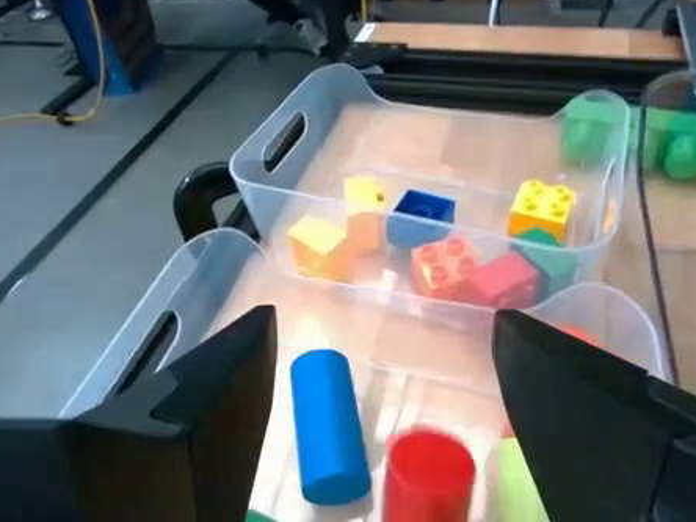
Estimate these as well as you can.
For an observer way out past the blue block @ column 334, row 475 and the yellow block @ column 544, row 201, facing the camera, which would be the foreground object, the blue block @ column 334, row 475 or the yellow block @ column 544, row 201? the yellow block
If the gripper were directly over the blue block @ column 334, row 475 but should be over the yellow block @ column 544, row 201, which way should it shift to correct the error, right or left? right
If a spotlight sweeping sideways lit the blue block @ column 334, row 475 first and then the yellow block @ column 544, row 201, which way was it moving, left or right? right
